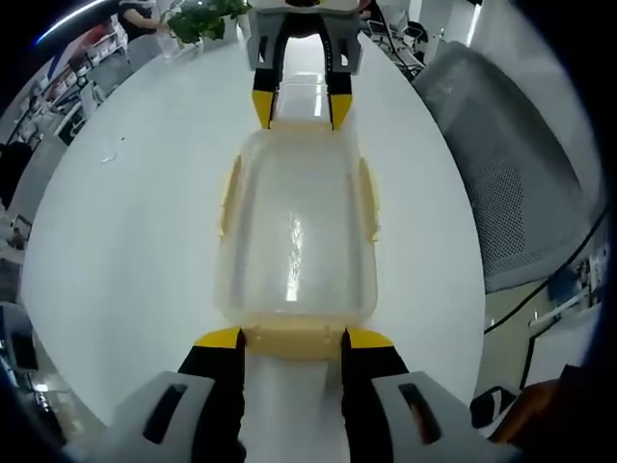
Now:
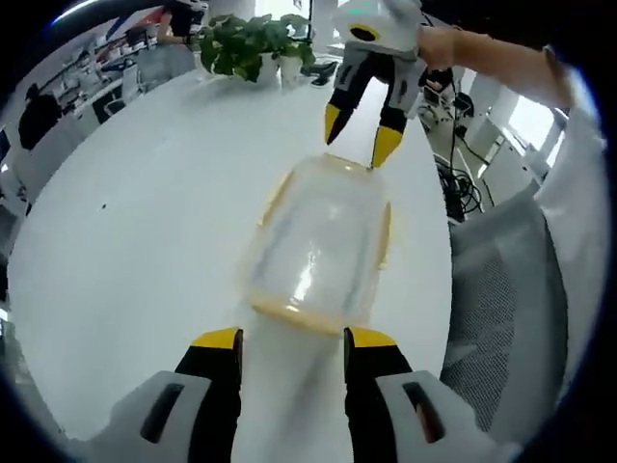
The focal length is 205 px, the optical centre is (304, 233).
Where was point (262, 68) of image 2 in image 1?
[225, 26]
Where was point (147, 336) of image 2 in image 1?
[189, 181]
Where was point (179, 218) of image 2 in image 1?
[202, 108]
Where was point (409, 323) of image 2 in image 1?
[407, 119]
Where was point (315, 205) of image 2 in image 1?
[306, 75]
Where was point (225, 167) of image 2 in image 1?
[226, 78]
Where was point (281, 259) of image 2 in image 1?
[295, 98]
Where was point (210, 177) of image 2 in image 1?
[217, 85]
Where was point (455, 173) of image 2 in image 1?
[411, 68]
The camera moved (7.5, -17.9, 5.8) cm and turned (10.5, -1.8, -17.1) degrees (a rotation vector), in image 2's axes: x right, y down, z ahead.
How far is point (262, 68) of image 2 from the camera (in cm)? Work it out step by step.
Match in image 1: (225, 26)
Lens distortion: too large to triangulate
Depth by eye ≈ 45.0 cm
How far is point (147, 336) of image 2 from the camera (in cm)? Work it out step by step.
Match in image 1: (189, 181)
Lens distortion: too large to triangulate
Depth by eye ≈ 16.5 cm
